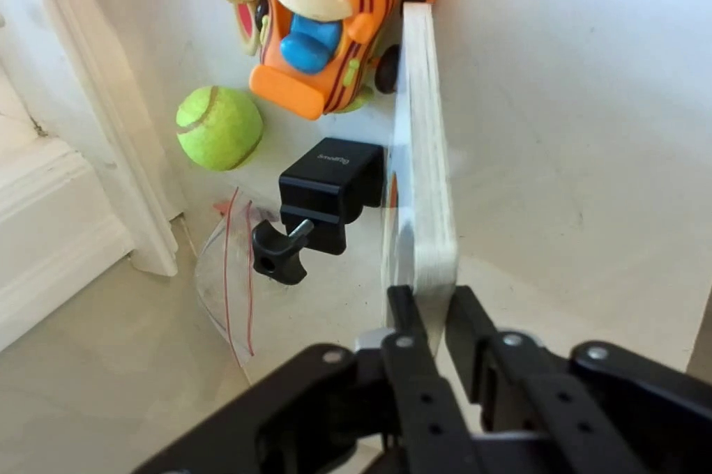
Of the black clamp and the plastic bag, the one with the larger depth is the plastic bag.
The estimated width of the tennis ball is 6.4 centimeters.
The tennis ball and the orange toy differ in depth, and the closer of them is the orange toy.
